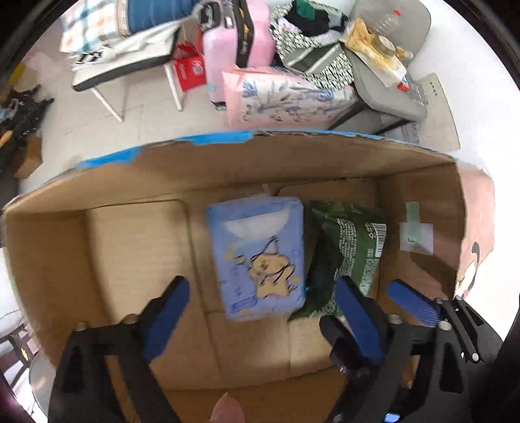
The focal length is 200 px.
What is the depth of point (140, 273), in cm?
16.2
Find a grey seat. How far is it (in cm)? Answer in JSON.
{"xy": [382, 109], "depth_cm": 54.4}
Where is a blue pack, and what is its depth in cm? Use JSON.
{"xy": [257, 234], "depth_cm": 14.5}
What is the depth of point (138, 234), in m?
0.158
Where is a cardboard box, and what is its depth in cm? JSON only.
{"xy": [96, 243], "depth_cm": 14.9}
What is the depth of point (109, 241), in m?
0.152
